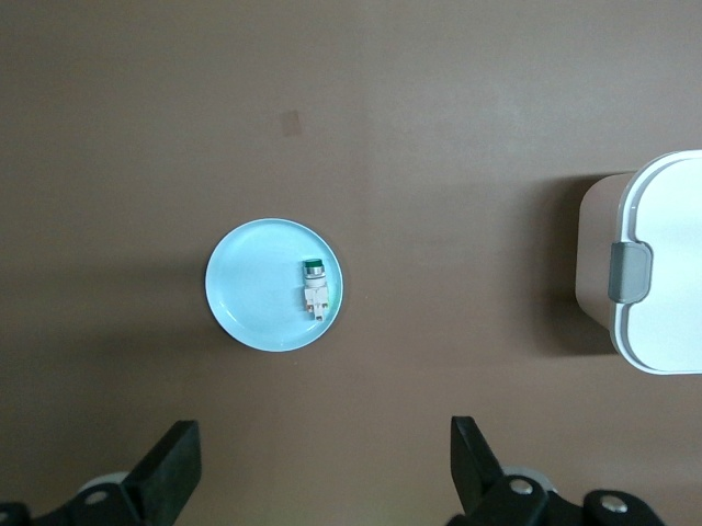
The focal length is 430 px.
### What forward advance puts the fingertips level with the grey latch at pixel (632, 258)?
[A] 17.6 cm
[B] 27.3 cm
[B]

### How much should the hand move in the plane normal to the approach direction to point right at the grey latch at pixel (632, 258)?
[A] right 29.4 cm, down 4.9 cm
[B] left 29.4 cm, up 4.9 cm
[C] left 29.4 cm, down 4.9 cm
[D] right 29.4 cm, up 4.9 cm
[D]

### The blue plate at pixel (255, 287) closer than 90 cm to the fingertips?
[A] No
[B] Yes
[B]

